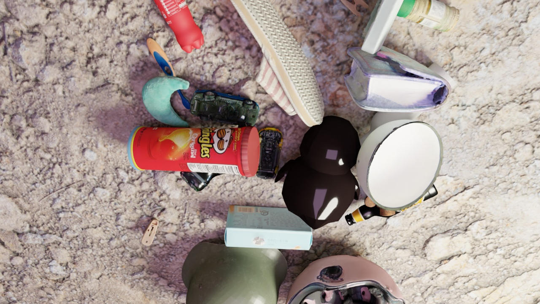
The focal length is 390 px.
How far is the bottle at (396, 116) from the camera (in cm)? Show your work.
Edge pixels: (361, 144), (446, 72)
Real span across the view ≈ 19.6 cm
Span in pixels = √((446 - 361)² + (144 - 72)²) = 111 px
Distance = focal length · real span / span in pixels = 390 · 19.6 / 111 = 68.9 cm
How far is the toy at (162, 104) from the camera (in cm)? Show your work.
Edge pixels: (165, 75), (165, 124)
Real span across the view ≈ 8.5 cm
Span in pixels = 124 - 75 = 49 px
Distance = focal length · real span / span in pixels = 390 · 8.5 / 49 = 67.7 cm
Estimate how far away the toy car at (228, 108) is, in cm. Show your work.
Edge pixels: (190, 101), (258, 114)
Real span across the view ≈ 12.3 cm
Span in pixels = √((258 - 190)² + (114 - 101)²) = 69 px
Distance = focal length · real span / span in pixels = 390 · 12.3 / 69 = 69.5 cm
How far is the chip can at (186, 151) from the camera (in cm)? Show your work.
Edge pixels: (127, 151), (260, 152)
Real span across the view ≈ 23.2 cm
Span in pixels = √((260 - 127)² + (152 - 151)²) = 133 px
Distance = focal length · real span / span in pixels = 390 · 23.2 / 133 = 68.0 cm
